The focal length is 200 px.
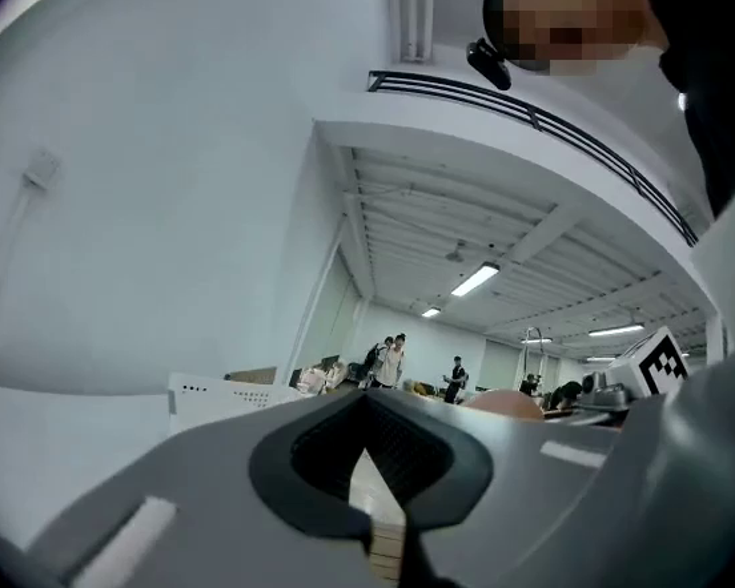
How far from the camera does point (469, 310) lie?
4756mm

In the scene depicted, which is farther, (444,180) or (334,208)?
(334,208)

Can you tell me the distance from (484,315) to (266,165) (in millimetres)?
5477

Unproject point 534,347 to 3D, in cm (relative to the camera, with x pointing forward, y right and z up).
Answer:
(492.4, 500.6, -162.9)

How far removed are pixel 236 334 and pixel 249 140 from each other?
1018 mm

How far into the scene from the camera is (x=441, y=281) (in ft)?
12.081

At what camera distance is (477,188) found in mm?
1492

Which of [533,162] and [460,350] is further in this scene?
[460,350]

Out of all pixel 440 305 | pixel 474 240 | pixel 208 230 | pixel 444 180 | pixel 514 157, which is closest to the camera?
pixel 208 230

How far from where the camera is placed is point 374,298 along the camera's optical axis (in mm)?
5557

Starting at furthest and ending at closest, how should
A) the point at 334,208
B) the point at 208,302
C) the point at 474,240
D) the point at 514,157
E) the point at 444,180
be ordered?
the point at 474,240, the point at 334,208, the point at 444,180, the point at 514,157, the point at 208,302

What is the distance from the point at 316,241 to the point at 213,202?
1101 millimetres

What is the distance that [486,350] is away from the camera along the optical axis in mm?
5044

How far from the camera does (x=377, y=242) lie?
3.052 metres

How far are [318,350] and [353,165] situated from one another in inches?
111.34

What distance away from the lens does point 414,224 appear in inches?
90.95

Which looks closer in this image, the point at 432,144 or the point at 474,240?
the point at 432,144

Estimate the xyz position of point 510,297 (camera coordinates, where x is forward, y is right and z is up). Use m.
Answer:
(3.303, 2.673, -0.067)

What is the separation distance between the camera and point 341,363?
5.114 m

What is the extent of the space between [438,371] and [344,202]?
481.4 cm

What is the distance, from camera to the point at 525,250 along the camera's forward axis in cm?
179.8

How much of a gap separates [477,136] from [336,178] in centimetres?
119.9

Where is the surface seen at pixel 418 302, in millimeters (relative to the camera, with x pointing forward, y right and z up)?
(5027, 1306, -222)
